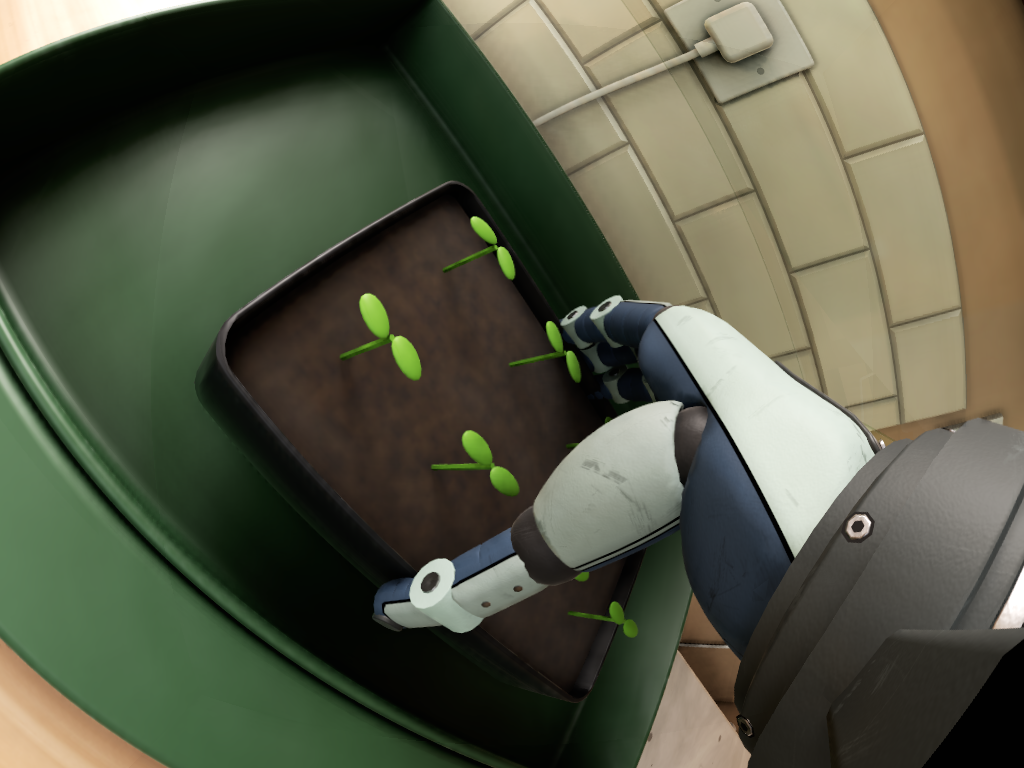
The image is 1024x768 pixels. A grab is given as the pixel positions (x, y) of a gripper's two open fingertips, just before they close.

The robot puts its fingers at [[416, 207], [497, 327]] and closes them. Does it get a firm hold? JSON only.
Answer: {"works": false, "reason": "blocked"}

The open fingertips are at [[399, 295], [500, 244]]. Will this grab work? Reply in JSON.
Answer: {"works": true}

